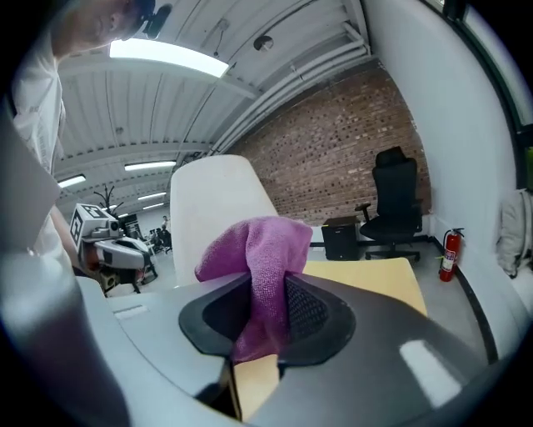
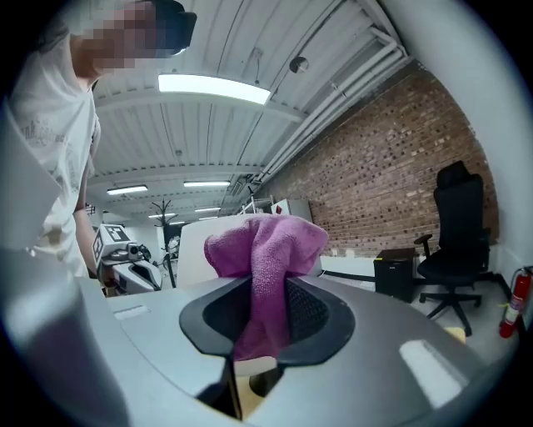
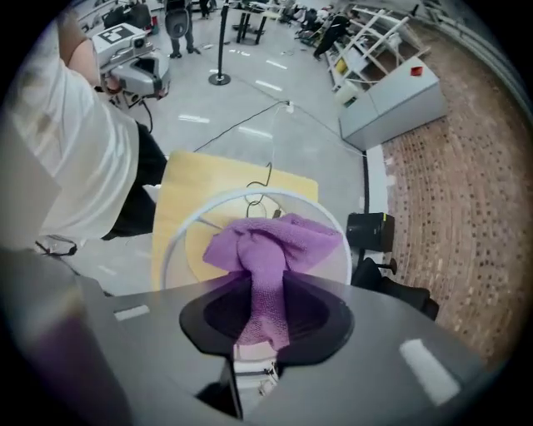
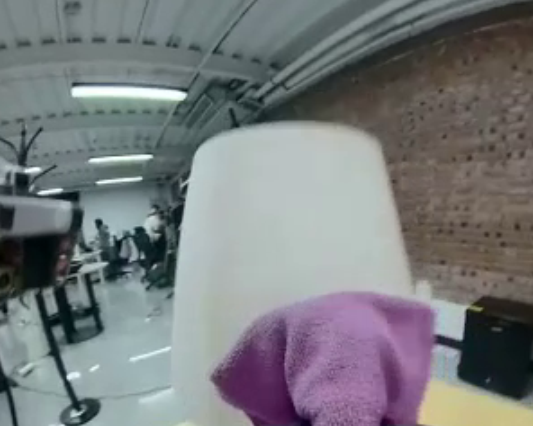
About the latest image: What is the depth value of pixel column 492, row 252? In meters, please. 1.39 m
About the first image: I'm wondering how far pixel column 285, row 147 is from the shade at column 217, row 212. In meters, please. 2.18 m
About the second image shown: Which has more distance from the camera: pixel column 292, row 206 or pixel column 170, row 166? Pixel column 170, row 166
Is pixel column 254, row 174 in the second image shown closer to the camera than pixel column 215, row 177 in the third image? Nope
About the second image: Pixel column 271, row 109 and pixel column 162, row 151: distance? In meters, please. 2.23 m
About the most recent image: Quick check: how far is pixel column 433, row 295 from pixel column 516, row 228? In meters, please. 0.82 m
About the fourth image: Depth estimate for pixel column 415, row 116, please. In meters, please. 1.96 m
